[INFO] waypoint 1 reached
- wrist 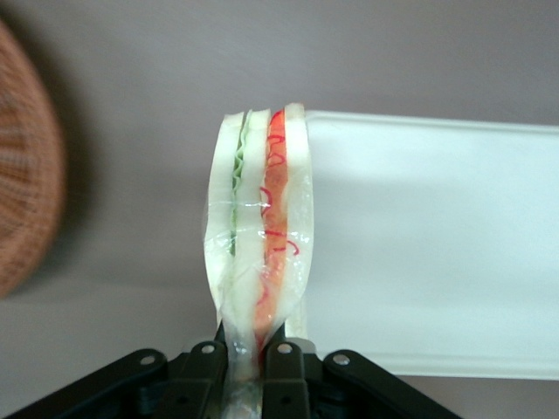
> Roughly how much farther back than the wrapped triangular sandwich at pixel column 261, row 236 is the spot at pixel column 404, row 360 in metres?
0.225 m.
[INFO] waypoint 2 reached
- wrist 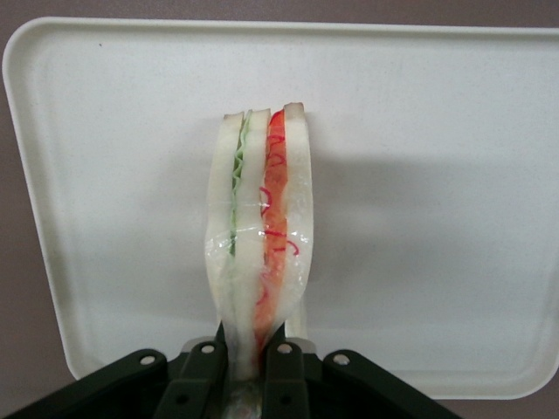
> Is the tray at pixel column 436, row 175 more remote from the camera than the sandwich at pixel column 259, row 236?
Yes.
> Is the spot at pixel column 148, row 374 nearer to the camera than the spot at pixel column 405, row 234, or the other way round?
The spot at pixel column 148, row 374.
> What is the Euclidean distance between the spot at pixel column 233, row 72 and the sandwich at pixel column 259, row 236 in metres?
0.118 m.
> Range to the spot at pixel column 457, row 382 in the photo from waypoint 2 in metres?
0.275 m.
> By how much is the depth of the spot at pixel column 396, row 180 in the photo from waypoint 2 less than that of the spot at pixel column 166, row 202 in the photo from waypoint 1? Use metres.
0.094 m.
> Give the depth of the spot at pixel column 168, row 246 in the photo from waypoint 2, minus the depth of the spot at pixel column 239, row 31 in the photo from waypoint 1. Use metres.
-0.042 m.
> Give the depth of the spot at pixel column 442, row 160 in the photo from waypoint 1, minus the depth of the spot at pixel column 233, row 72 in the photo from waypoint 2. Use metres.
0.106 m.
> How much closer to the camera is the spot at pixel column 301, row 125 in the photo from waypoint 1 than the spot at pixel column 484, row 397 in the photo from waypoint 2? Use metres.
0.099 m.
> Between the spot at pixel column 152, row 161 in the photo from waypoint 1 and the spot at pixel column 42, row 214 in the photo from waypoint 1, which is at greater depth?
The spot at pixel column 152, row 161 in the photo from waypoint 1.
